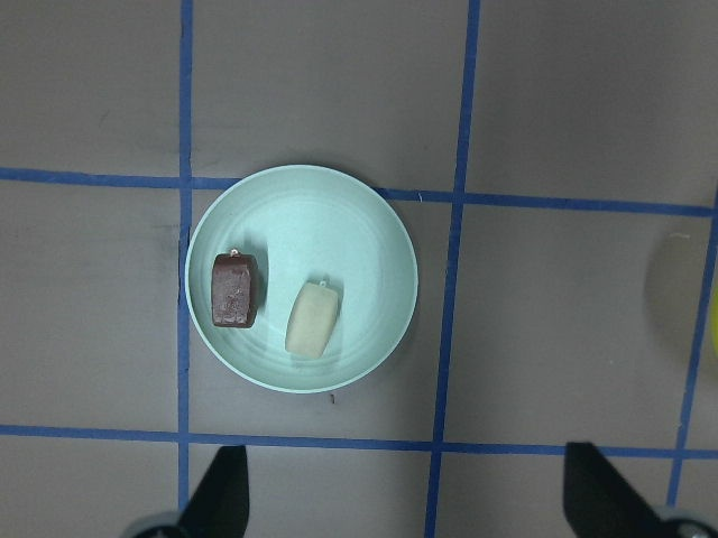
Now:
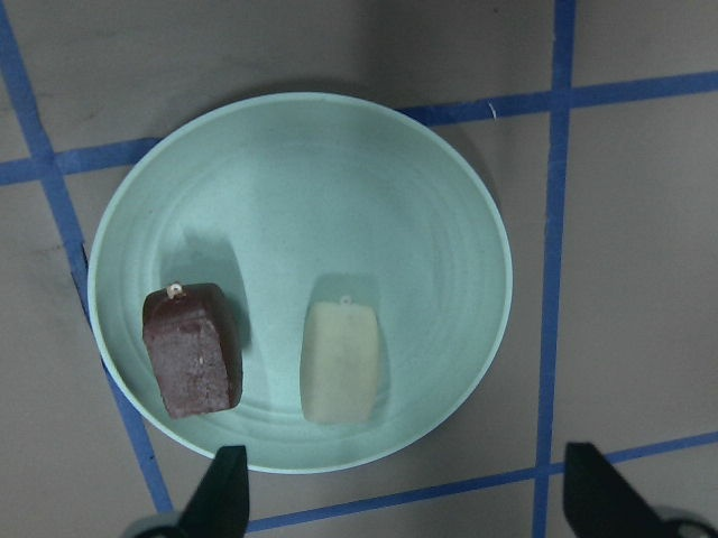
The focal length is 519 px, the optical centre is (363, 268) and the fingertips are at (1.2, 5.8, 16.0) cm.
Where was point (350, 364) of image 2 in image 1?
[316, 313]
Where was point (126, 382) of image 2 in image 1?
[192, 305]
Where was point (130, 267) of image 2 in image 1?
[212, 241]
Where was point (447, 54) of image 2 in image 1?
[397, 161]
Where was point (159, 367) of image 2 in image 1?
[215, 290]
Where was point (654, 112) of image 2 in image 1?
[509, 214]
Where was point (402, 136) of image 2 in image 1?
[367, 197]
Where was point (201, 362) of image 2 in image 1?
[237, 292]
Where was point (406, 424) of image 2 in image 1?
[345, 374]
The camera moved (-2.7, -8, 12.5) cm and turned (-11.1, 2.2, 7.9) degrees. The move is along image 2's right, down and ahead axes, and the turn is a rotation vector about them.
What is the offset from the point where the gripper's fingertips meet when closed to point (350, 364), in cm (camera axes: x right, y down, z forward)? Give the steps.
In image 1: (316, 313)
Lens distortion: small
Without the rotation = (316, 313) rotated by (11.1, -2.2, -7.9) degrees = (296, 220)
Shift in y = 220 − 364 = -144 px
Pixels from centre = 220 − 268 = -48 px
Depth = (focal length × move down − pixels from centre × move ahead) / shift = (519 × (-8) − (-48) × 12.5) / (-144) = (-4152 − (-600)) / (-144) = -3552 / (-144) = 24.7 cm
Right of the camera = (x − centre x) × depth / focal length = (350 − 363) × 24.7 / 519 = -0.6 cm
Down from the camera = (y − centre y) × depth / focal length = (364 − 268) × 24.7 / 519 = 4.6 cm
From the fingertips = (right, down, depth) − fingertips = (-0.6, 4.6, 24.7) − (1.2, 5.8, 16.0) = (-1.8, -1.2, 8.7) cm
Would closing now pinch that exact spot? no
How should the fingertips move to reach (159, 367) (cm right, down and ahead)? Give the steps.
In image 1: (215, 290)
Lens distortion: small
Without the rotation = (215, 290) rotated by (11.1, -2.2, -7.9) degrees = (190, 211)
Shift in y = 211 − 367 = -156 px
Pixels from centre = 211 − 268 = -57 px
Depth = (focal length × move down − pixels from centre × move ahead) / shift = (519 × (-8) − (-57) × 12.5) / (-156) = (-4152 − (-712.5)) / (-156) = -3439.5 / (-156) = 22.0 cm
Right of the camera = (x − centre x) × depth / focal length = (159 − 363) × 22.0 / 519 = -8.6 cm
Down from the camera = (y − centre y) × depth / focal length = (367 − 268) × 22.0 / 519 = 4.2 cm
From the fingertips = (right, down, depth) − fingertips = (-8.6, 4.2, 22.0) − (1.2, 5.8, 16.0) = (-9.8, -1.6, 6.0) cm
Would closing now pinch that exact spot? no
